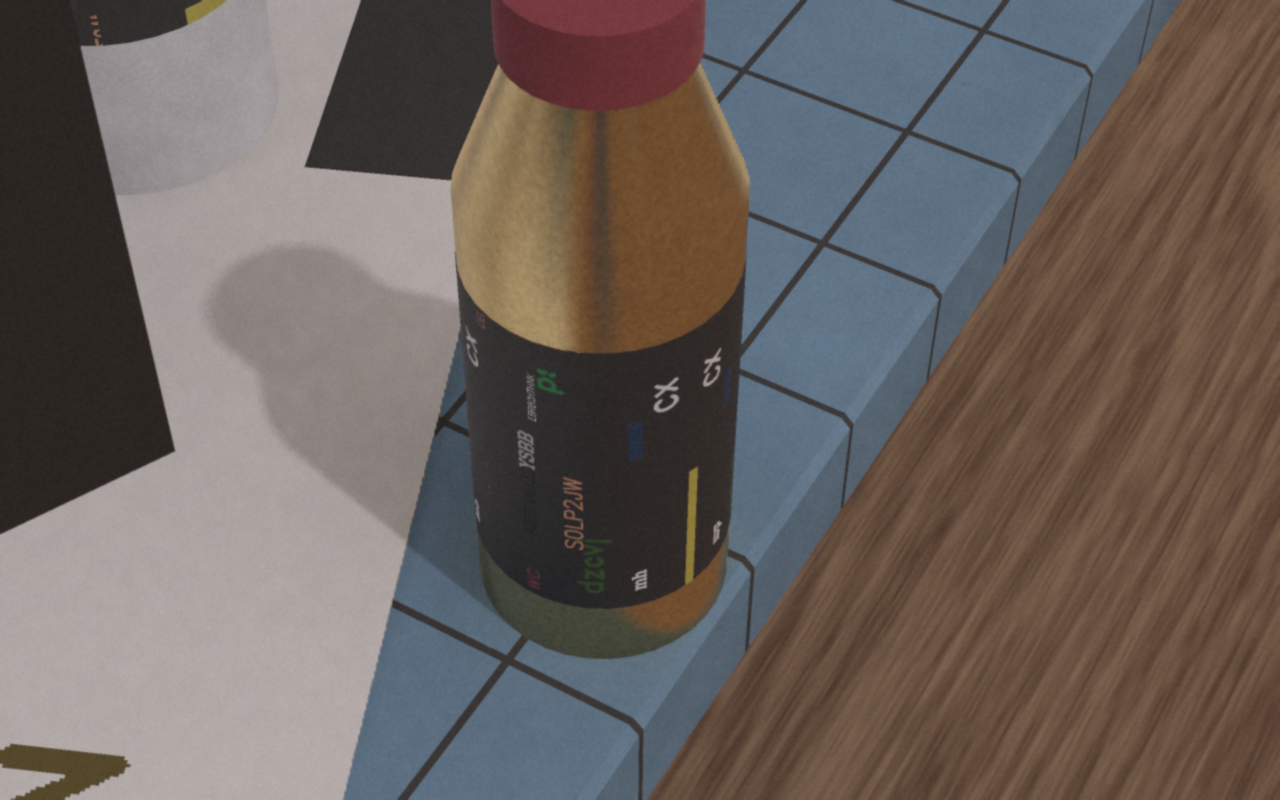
Prompt: What's the z-distance of pixel column 1153, row 196 from the camera? Answer in m. A rough figure will do.
Response: 1.56 meters

Prompt: Judging by depth only, is pixel column 1023, row 783 nearer to the viewer than the bottle located at column 601, row 322? (yes/no)
Response: no

Prompt: What's the depth of pixel column 649, row 233 in this frame? Answer in m. A rough figure will do.
Response: 0.31 meters

